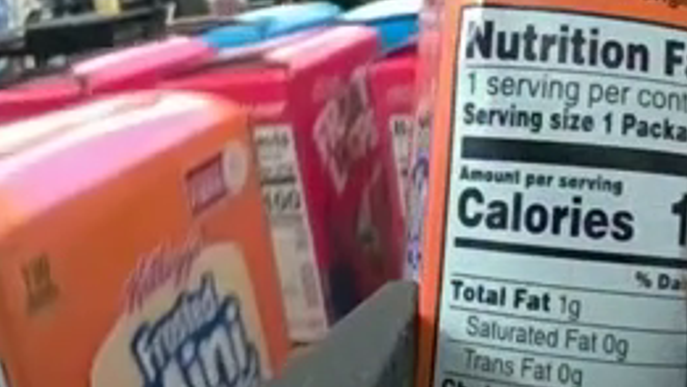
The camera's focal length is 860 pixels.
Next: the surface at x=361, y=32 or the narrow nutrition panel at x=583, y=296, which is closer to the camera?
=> the narrow nutrition panel at x=583, y=296
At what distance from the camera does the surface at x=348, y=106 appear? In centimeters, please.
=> 25.5 centimeters
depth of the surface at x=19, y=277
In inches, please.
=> 4.5 inches
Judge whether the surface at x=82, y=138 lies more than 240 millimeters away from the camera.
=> no
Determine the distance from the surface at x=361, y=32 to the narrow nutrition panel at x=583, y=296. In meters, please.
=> 0.199 meters
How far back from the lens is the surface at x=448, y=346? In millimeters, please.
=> 91 millimeters
